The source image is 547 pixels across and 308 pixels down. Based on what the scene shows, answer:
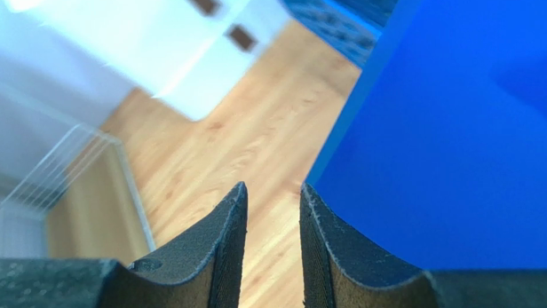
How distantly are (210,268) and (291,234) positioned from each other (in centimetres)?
34.0

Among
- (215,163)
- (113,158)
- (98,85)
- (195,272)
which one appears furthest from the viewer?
(98,85)

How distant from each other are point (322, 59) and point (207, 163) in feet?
0.66

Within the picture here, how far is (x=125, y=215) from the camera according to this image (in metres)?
0.55

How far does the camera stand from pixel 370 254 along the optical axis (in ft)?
0.27

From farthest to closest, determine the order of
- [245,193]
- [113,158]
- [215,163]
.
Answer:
[113,158]
[215,163]
[245,193]

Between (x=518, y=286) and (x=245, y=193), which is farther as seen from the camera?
(x=245, y=193)

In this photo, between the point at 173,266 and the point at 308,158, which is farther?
the point at 308,158

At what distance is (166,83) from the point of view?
19.36 inches

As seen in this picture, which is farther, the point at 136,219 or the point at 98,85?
the point at 98,85

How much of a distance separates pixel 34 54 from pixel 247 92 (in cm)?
34.3

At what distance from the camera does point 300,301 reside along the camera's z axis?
1.214 ft

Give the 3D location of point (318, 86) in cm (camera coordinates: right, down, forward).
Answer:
(5.4, -8.1, 45.8)

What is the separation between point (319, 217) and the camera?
0.349ft

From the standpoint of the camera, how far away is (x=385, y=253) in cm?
8.2

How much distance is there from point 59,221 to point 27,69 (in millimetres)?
249

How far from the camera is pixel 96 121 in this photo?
27.73 inches

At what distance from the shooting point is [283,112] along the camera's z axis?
0.47 metres

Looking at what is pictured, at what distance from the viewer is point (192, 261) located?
75mm

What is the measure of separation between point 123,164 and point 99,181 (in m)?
0.05

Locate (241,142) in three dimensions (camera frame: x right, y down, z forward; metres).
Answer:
(-0.041, -0.015, 0.493)

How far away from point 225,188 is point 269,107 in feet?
0.38

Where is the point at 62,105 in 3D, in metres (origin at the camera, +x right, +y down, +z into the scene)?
(-0.361, -0.084, 0.652)
